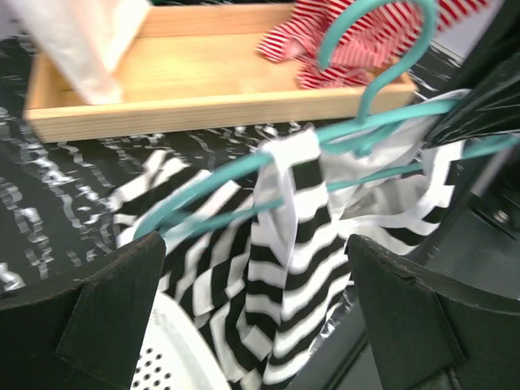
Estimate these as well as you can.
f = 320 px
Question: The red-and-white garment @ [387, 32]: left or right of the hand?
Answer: Right

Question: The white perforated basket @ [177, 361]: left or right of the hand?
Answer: Left

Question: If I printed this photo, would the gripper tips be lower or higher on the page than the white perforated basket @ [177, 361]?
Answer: Higher

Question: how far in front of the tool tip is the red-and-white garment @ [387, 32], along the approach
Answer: ~384 millimeters

